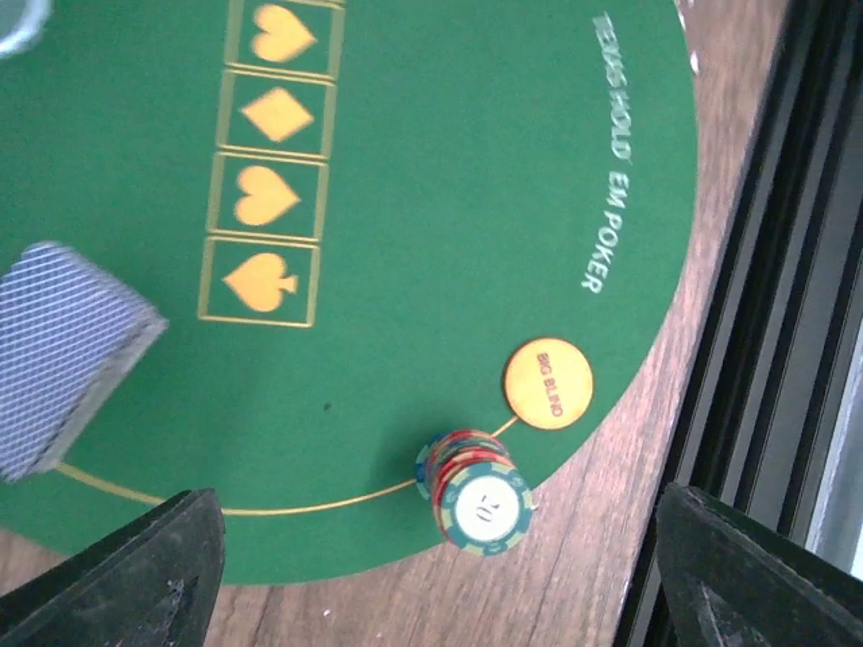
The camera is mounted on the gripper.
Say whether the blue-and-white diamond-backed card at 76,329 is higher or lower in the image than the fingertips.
The blue-and-white diamond-backed card at 76,329 is higher in the image.
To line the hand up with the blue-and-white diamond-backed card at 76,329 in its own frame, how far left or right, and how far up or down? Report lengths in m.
You'd move 0.159 meters to the left and 0.025 meters down.
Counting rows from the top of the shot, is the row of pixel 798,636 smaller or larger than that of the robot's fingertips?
The row number is larger for pixel 798,636.
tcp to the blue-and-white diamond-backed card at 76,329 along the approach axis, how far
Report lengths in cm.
Looks like 13.5 centimeters.
